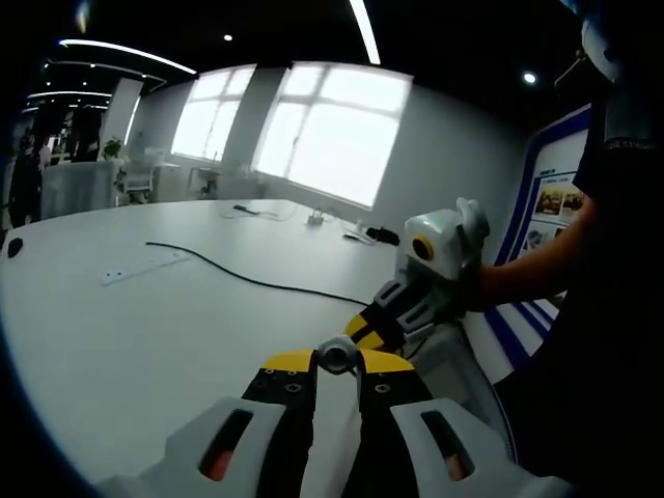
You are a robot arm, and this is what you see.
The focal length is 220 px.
Between the point at (x=485, y=286) and the point at (x=219, y=82), the one closer to the camera is the point at (x=485, y=286).
The point at (x=481, y=156) appears at a camera distance of 1.86 metres.
Of the point at (x=364, y=299) and the point at (x=360, y=281), the lower depth value goes to the point at (x=364, y=299).
From the look of it, the point at (x=395, y=156) is 2.21 metres from the camera.
